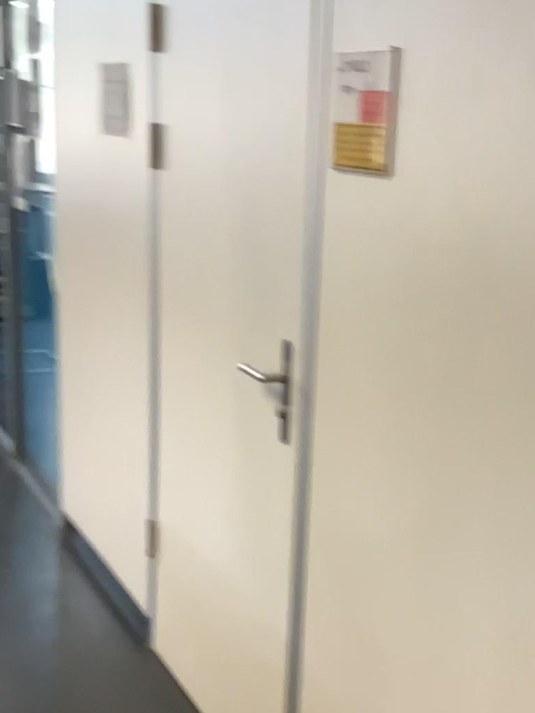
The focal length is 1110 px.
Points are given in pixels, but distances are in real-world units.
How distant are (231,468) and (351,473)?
1.95 ft

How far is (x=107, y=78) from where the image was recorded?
149 inches

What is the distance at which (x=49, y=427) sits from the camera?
4.15 metres

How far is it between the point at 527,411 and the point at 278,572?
102 centimetres

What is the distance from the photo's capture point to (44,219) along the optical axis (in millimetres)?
3859

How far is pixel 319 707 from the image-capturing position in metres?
2.35

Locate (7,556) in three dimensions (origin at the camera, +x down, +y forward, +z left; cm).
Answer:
(72, 402, 92)

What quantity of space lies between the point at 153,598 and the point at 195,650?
0.41m

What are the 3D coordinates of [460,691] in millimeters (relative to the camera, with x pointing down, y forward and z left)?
(565, 1834, -324)

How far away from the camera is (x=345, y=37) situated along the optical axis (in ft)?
6.90

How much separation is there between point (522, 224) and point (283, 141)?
96 centimetres

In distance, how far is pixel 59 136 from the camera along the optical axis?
12.3ft

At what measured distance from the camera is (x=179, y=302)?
3053 mm

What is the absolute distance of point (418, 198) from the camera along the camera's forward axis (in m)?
1.90

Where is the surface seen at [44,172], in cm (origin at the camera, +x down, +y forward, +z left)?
(-61, 381, 74)

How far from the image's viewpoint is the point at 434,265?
187 cm
